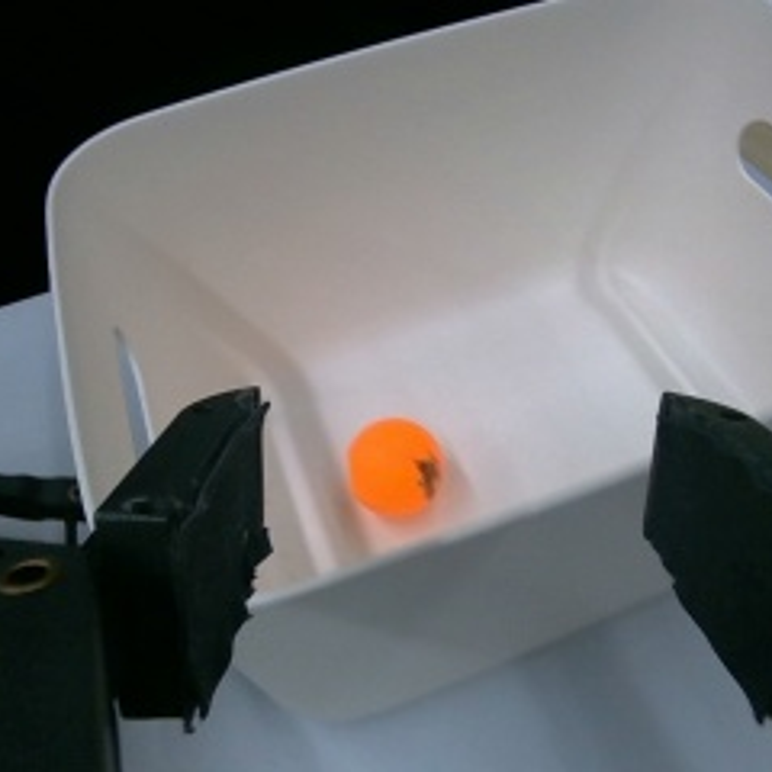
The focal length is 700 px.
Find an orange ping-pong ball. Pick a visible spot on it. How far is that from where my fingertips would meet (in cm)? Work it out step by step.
Where the fingertips would meet: at (443, 426), depth: about 11.2 cm
Orange ping-pong ball: at (397, 458), depth: about 28.6 cm
Ahead = object depth - fingertip depth = 28.6 - 11.2 = 17.4 cm
Right of the fingertips: about -0.5 cm
Down from the fingertips: about 2.3 cm
Total distance = sqrt(ahead^2 + right^2 + down^2) = sqrt(17.4^2 + (-0.5)^2 + 2.3^2) = 17.6 cm
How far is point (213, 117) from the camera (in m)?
0.245
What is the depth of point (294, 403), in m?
0.336
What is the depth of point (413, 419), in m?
0.330
